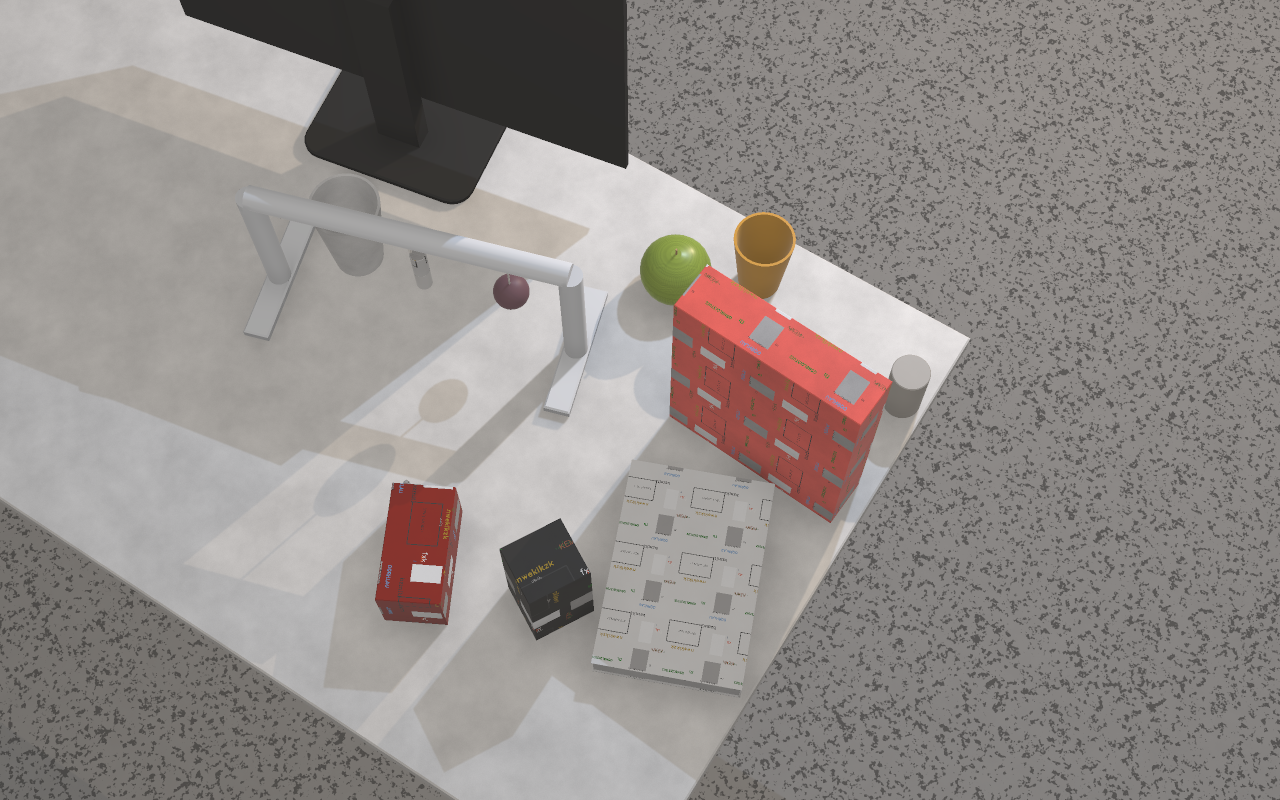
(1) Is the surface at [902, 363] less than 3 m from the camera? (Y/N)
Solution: Y
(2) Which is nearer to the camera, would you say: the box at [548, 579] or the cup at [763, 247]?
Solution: box
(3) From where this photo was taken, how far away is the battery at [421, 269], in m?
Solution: 1.79
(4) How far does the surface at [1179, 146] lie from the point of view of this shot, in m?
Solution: 2.84
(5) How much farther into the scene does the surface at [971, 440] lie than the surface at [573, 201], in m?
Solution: 0.64
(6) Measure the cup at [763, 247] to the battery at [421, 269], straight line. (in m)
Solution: 0.40
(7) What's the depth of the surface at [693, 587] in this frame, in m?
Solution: 1.74
